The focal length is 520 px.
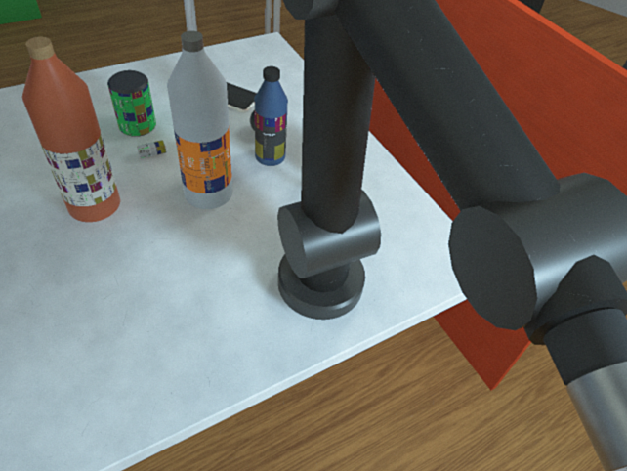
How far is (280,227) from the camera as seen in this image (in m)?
0.763

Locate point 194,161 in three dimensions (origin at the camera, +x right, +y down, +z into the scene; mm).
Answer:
(-193, -120, 851)

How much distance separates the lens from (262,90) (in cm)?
91.0

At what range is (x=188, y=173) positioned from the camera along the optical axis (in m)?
0.878

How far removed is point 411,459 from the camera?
1449mm

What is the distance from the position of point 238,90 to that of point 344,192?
611 millimetres

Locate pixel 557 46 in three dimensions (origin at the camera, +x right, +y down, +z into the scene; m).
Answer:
(0.469, -0.363, 0.988)

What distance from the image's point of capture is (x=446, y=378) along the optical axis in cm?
160.8

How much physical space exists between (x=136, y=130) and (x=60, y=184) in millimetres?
236

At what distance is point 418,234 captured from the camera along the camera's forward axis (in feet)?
3.075

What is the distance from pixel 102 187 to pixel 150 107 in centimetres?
23.9

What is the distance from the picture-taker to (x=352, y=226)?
2.320 ft

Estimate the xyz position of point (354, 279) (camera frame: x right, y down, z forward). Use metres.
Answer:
(0.064, 0.069, 0.820)

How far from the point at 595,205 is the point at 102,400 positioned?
24.94 inches

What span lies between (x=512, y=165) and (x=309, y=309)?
440 millimetres

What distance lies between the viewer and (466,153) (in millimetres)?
425

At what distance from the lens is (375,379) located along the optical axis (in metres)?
1.589
